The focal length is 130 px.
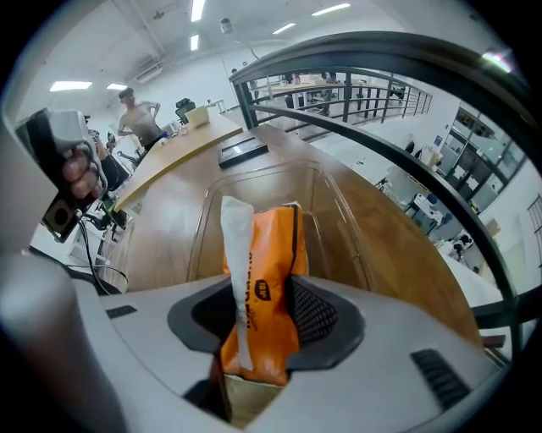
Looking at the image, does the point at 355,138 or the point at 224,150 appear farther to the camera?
the point at 224,150

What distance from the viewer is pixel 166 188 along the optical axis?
1.328 ft

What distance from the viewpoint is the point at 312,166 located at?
0.292 meters

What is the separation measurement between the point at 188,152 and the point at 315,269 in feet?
2.209

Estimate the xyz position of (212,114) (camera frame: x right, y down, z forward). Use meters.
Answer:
(-0.572, -0.999, 1.037)

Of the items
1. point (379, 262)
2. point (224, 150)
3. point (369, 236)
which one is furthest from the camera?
point (224, 150)

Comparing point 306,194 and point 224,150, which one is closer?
point 306,194

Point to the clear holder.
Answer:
(337, 216)

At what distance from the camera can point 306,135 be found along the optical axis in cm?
149.6

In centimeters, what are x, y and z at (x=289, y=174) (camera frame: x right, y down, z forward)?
(4.8, -9.1, 29.2)

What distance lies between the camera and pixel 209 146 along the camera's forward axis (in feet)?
1.706

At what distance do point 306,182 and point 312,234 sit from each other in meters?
0.123

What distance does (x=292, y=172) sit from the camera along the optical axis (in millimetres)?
293

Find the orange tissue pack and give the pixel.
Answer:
(271, 254)

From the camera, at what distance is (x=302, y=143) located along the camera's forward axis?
0.362m

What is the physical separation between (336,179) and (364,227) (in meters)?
0.119

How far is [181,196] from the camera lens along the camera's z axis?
0.343 meters

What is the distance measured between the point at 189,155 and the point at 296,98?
162.5 cm

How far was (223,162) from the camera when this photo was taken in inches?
14.41
